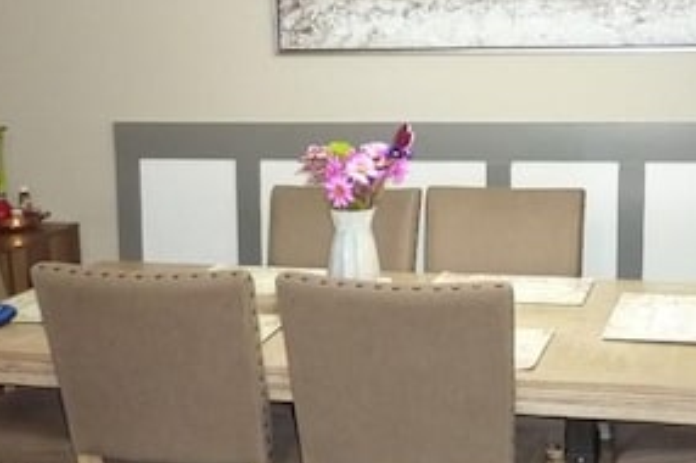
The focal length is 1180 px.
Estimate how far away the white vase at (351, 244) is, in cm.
297.1
